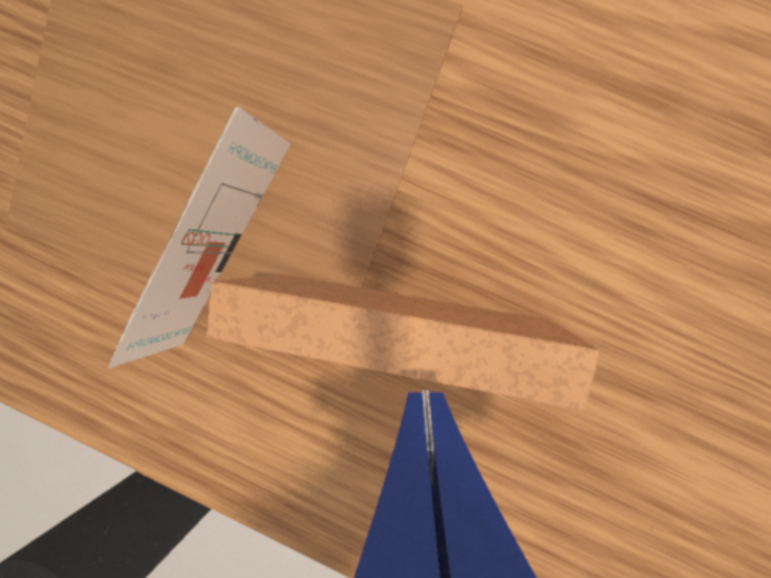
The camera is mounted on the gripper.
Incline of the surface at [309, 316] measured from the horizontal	0°
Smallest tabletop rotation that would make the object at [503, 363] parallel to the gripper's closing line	9°
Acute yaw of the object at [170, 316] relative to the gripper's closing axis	58°
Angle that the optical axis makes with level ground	79°
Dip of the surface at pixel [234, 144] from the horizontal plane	90°
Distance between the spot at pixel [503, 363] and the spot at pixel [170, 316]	20 centimeters
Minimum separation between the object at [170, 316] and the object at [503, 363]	4 centimeters
